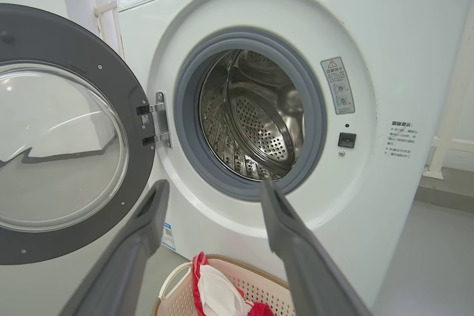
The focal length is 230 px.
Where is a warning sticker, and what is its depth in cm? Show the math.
Location: (332, 67)
Endpoints: (330, 59), (347, 113)
Span in pixels = sqrt((347 - 330)^2 + (113 - 59)^2) = 57 px
Actual span: about 7.9 cm
Distance = focal length * actual span / span in pixels = 230 * 7.9 / 57 = 31.9 cm
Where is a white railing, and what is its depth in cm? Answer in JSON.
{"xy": [445, 143], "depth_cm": 83.9}
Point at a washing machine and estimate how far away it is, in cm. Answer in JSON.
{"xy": [276, 85], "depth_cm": 69.4}
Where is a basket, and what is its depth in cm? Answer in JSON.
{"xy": [264, 288], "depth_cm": 49.2}
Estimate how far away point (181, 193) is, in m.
0.596
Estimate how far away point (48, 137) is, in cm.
38.5
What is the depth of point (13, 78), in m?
0.349
